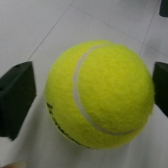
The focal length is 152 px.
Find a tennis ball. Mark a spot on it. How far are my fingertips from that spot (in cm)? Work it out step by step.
Where the fingertips would meet: pixel (89, 77), depth ≈ 10.8 cm
Tennis ball: pixel (99, 94), depth ≈ 6.3 cm
Forward = object depth − fingertip depth = 6.3 − 10.8 = -4.5 cm
Right of the fingertips ≈ 0.2 cm
Down from the fingertips ≈ 0.9 cm
Distance = √(forward² + right² + down²) = √((-4.5)² + 0.2² + 0.9²) = 4.6 cm
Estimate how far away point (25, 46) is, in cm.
13.8
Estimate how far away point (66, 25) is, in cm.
15.8
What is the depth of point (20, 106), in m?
0.077
